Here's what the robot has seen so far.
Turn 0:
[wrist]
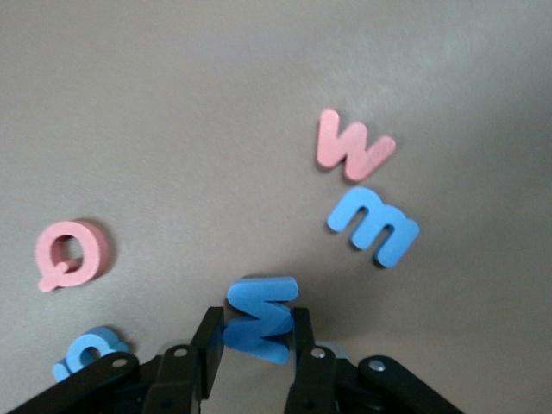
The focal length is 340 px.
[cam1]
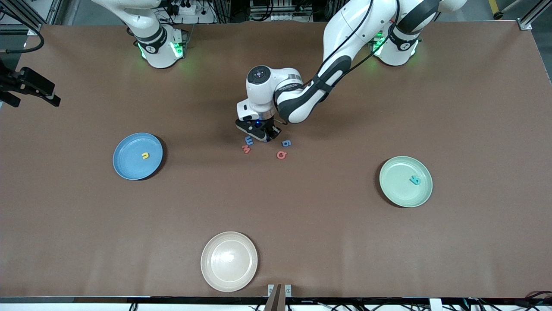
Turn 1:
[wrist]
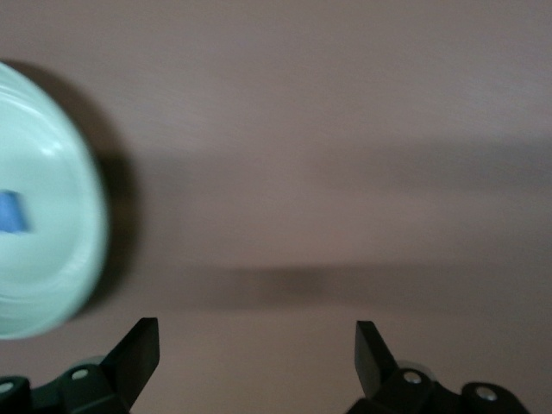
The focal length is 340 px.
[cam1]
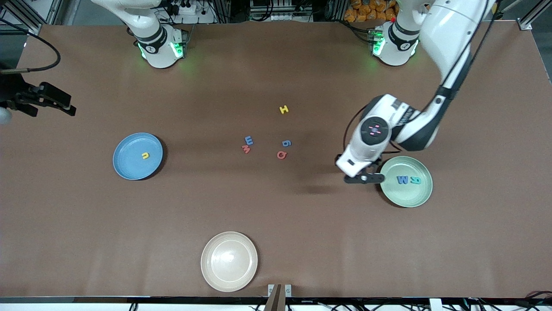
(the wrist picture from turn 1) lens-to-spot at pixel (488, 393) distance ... 9 centimeters
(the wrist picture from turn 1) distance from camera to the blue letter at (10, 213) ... 24 centimeters
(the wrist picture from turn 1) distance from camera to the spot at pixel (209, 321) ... 25 centimeters
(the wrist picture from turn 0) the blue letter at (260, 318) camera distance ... 15 centimeters
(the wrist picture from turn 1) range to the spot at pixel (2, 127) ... 23 centimeters
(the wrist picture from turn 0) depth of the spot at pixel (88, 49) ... 16 centimeters
